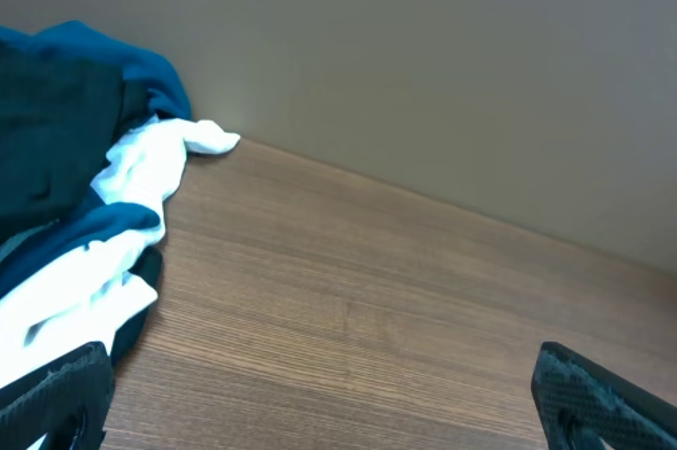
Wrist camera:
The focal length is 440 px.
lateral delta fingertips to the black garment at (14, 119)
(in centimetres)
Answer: Compared with the fingertips, the black garment at (14, 119) sits off to the side by 24.8 centimetres left.
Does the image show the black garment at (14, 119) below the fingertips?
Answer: No.
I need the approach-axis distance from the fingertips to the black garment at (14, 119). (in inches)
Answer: For the fingertips to be even with the black garment at (14, 119), the arm must advance 10.5 inches.
